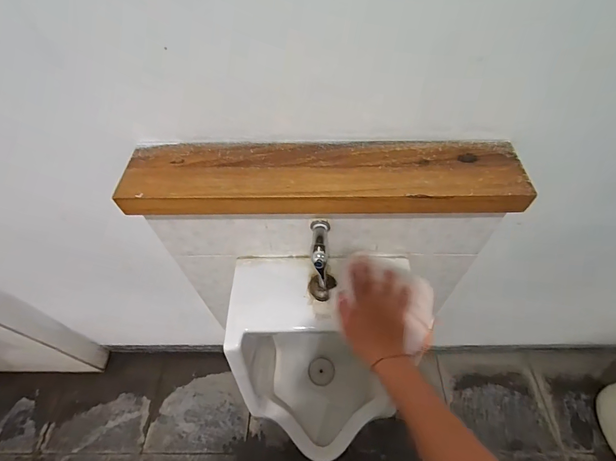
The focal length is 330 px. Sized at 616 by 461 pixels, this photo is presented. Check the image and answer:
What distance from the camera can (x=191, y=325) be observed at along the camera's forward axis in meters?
1.499

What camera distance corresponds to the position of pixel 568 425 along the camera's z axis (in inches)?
50.47

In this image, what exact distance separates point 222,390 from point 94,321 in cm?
59.0

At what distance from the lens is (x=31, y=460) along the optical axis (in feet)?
4.328

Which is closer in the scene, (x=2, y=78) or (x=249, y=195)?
(x=249, y=195)

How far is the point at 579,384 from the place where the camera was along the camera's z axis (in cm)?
129.9

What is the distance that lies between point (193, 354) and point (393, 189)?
53.74 inches

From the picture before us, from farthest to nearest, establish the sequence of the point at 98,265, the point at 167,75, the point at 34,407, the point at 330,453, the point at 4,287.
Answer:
1. the point at 34,407
2. the point at 98,265
3. the point at 4,287
4. the point at 330,453
5. the point at 167,75

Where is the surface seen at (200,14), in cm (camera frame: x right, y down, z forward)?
(-17.7, -35.8, 54.0)

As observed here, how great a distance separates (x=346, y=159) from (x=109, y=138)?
943 millimetres

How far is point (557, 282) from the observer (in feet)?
3.607

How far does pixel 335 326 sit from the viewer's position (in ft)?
1.822

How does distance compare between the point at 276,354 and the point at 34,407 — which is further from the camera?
the point at 34,407

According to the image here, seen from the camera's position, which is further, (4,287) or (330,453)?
(4,287)

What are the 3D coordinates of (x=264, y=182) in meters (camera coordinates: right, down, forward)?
(-0.061, -0.069, 0.468)

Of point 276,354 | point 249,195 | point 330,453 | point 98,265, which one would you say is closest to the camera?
point 249,195

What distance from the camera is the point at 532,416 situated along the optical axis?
1.277 meters

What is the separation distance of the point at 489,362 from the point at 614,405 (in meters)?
0.419

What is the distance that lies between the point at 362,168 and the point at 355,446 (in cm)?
118.6

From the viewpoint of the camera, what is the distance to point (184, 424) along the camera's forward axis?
1352 millimetres

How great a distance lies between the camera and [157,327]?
1.460m

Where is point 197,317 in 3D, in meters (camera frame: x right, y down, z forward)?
(-0.495, 0.390, 1.508)

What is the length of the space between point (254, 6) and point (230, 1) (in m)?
0.047
